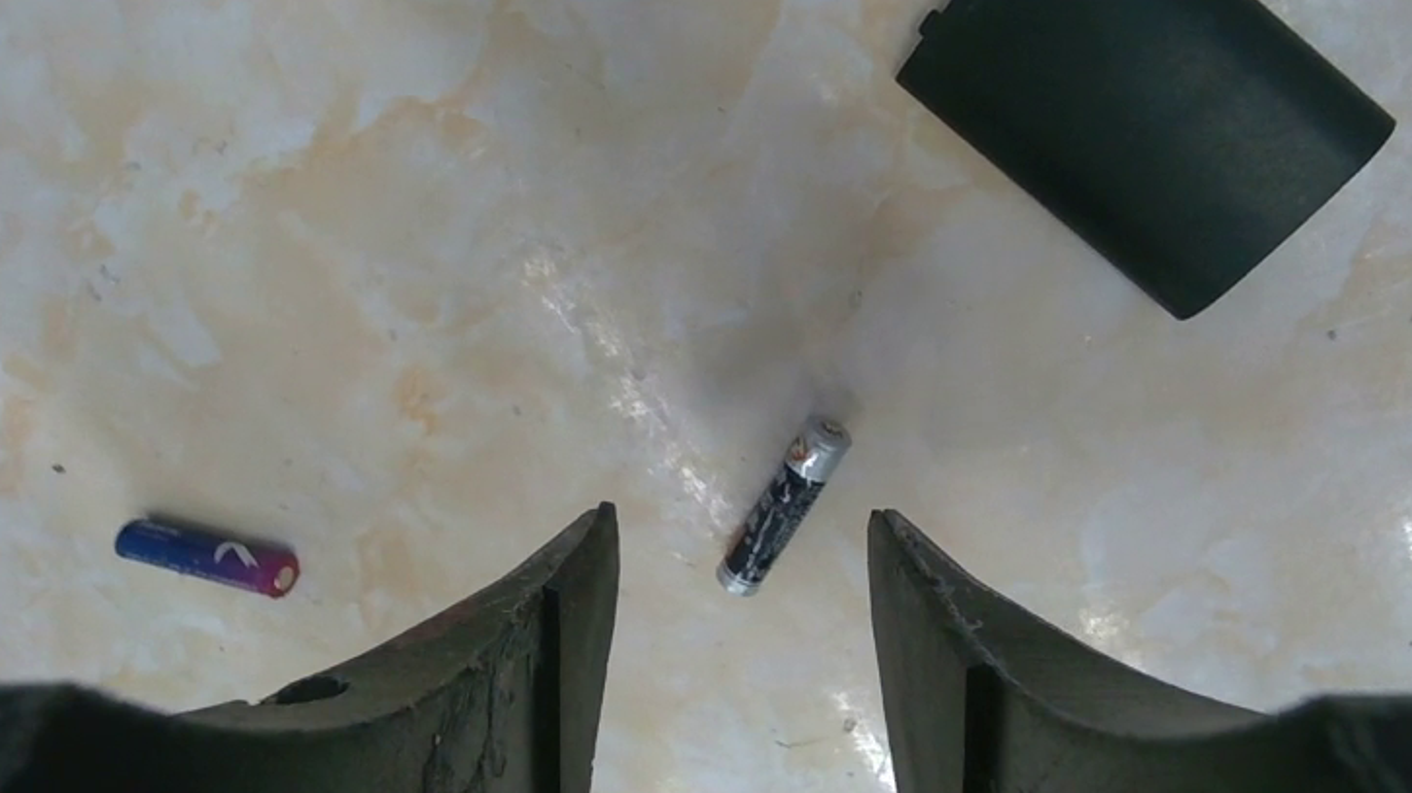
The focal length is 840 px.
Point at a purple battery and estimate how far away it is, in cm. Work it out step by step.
Position in the image: (257, 566)
Opposite edges: (119, 532), (299, 577)
Apparent size = √((299 − 119)² + (577 − 532)²) = 186 px
True size ≈ 4.5 cm
Depth = focal length × true size ÷ apparent size = 840 × 4.5 ÷ 186 = 20.3 cm
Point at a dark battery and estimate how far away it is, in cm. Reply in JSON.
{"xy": [817, 446], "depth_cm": 16.3}
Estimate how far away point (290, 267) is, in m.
0.17
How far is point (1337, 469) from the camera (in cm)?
15.0
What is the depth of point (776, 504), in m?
0.17
